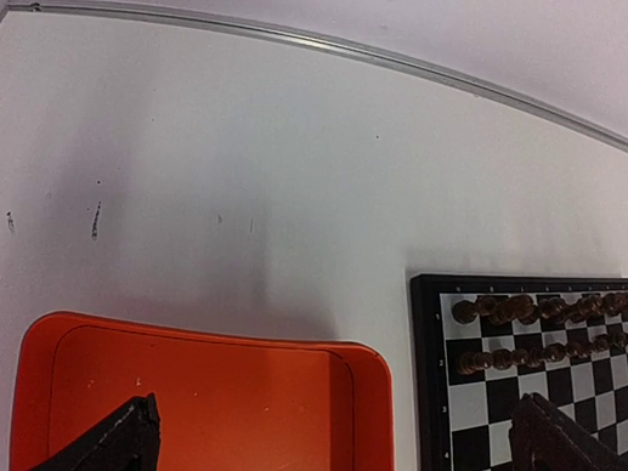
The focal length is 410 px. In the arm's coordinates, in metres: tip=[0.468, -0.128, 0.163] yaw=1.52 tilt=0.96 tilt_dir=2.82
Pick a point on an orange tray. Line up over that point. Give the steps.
Orange tray: at (276, 426)
Where the gripper would land: (243, 413)
Gap right in the image ≈ 0.019 m
Gap up in the image ≈ -0.007 m
Image right, in the arm's axes = (cos(yaw), sin(yaw)) = (cos(1.52), sin(1.52)) = (0.051, 0.999)
Image up, in the arm's axes = (-sin(yaw), cos(yaw)) = (-0.999, 0.051)
Move = gap right · image right + gap up · image up = 0.019 · (0.051, 0.999) + (-0.007) · (-0.999, 0.051) = (0.008, 0.019) m
Goal = tip + move = (0.468, -0.128) + (0.008, 0.019) = (0.476, -0.109) m
Distance to move = √(0.008² + 0.019²) = 0.021 m
Lined up already (within 0.02 m)? 0.021 ≥ 0.02, so no
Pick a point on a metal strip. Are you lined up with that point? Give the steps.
Metal strip: at (146, 13)
Where the gripper would land: (243, 413)
Gap right in the image ≈ -0.130 m
Gap up in the image ≈ 0.318 m
Image right, in the arm's axes = (cos(yaw), sin(yaw)) = (cos(1.52), sin(1.52)) = (0.051, 0.999)
Image up, in the arm's axes = (-sin(yaw), cos(yaw)) = (-0.999, 0.051)
Move = gap right · image right + gap up · image up = -0.130 · (0.051, 0.999) + 0.318 · (-0.999, 0.051) = (-0.324, -0.114) m
Goal = tip + move = (0.468, -0.128) + (-0.324, -0.114) = (0.144, -0.242) m
Distance to move = √((-0.324)² + (-0.114)²) = 0.343 m
Lined up (within 0.02 m)? 0.343 ≥ 0.02, so no
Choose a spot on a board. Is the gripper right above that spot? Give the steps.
Board: at (599, 390)
Where the gripper would land: (243, 413)
Gap right in the image ≈ 0.297 m
Gap up in the image ≈ -0.001 m
Image right, in the arm's axes = (cos(yaw), sin(yaw)) = (cos(1.52), sin(1.52)) = (0.051, 0.999)
Image up, in the arm's axes = (-sin(yaw), cos(yaw)) = (-0.999, 0.051)
Move = gap right · image right + gap up · image up = 0.297 · (0.051, 0.999) + (-0.001) · (-0.999, 0.051) = (0.016, 0.297) m
Goal = tip + move = (0.468, -0.128) + (0.016, 0.297) = (0.484, 0.169) m
Distance to move = √(0.016² + 0.297²) = 0.297 m
Lined up (within 0.02 m)? 0.297 ≥ 0.02, so no
